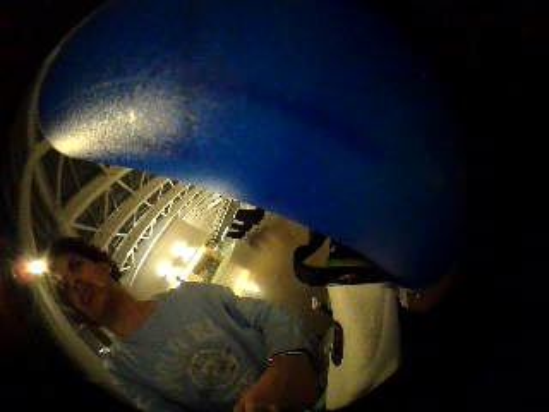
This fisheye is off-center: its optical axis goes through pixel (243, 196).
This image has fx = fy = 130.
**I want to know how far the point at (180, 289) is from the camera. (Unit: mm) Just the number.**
301

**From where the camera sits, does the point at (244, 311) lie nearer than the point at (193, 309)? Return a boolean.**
false

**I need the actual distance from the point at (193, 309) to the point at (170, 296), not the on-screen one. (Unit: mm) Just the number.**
82

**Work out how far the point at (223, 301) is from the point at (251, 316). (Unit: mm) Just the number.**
85

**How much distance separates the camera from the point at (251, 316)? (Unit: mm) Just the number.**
274

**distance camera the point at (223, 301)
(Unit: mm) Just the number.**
293

